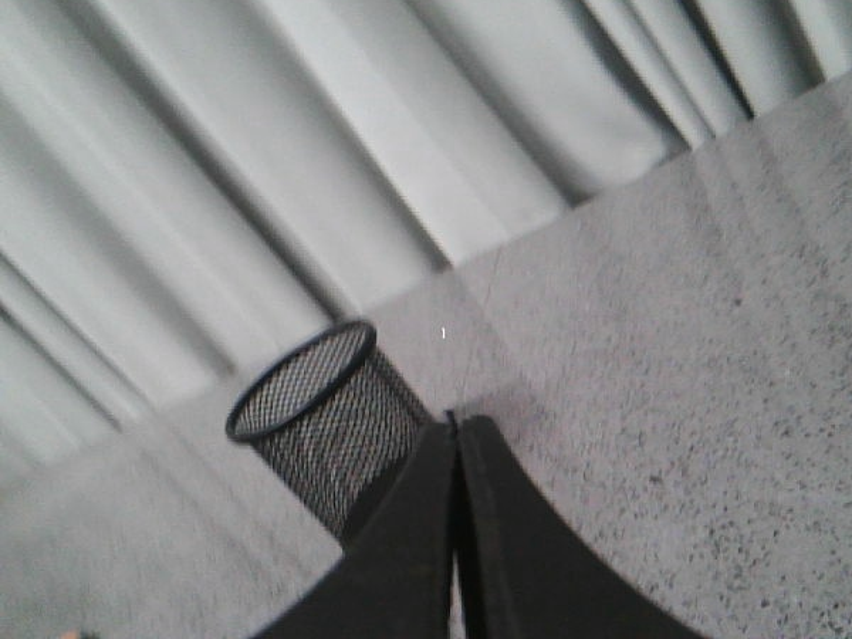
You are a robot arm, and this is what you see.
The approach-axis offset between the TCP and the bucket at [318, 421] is 6.9 inches.
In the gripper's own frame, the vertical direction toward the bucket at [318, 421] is down.
